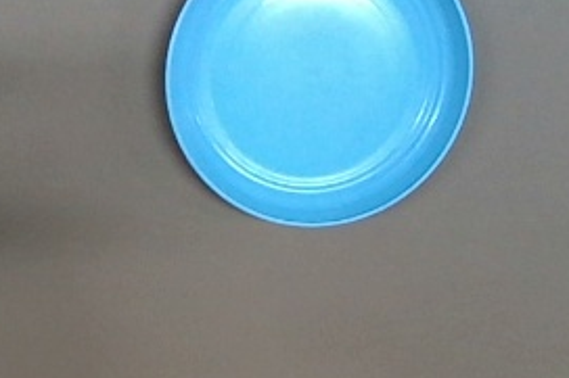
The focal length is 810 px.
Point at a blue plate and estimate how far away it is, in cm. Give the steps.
Pixel: (319, 53)
Endpoints: (166, 73), (471, 73)
Span in the image = 471 - 166 = 305 px
Physical span ≈ 19.6 cm
Depth = focal length · physical span / span in the image = 810 · 19.6 / 305 = 52.1 cm
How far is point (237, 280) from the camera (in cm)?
58.3
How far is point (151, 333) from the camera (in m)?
0.594
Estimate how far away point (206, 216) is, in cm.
56.7
